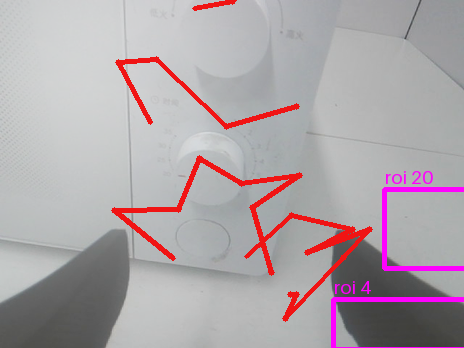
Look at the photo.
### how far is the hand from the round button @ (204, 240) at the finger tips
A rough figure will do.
approximately 12 cm

